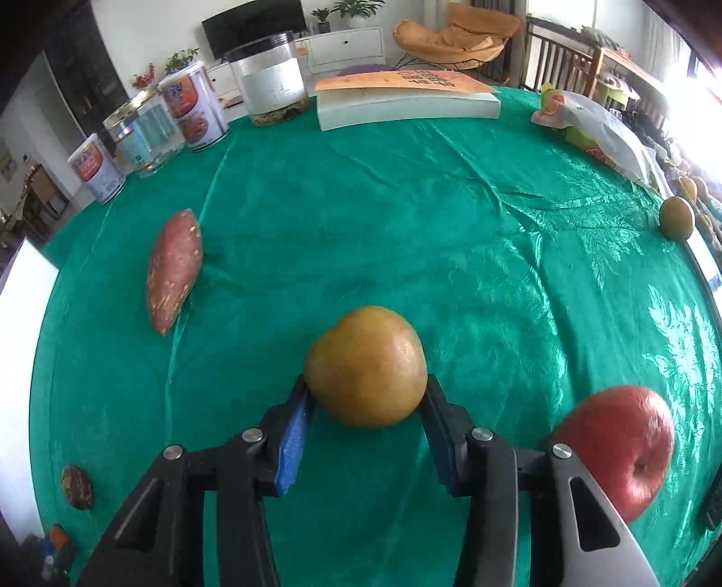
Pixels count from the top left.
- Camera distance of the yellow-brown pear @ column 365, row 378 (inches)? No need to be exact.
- Approximately 3 inches
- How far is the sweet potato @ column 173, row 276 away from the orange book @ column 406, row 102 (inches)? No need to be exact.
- Approximately 10 inches
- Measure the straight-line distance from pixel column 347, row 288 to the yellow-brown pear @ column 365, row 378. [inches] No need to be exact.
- Approximately 3 inches
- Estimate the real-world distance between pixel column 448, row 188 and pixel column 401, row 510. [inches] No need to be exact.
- Approximately 8 inches
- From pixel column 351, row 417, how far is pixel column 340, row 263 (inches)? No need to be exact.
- Approximately 4 inches
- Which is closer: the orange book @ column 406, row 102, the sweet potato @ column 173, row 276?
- The sweet potato
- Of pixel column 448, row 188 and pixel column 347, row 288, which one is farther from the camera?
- Pixel column 448, row 188
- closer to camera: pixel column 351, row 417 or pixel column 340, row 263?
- Pixel column 351, row 417
